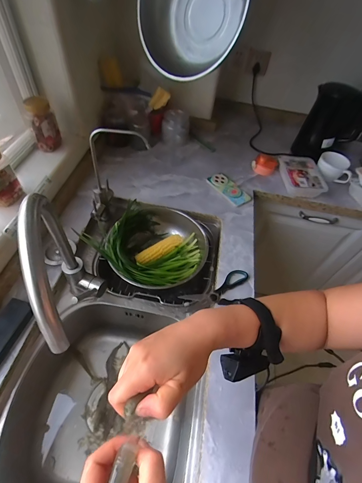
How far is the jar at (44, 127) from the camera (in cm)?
75.5
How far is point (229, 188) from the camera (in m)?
0.887
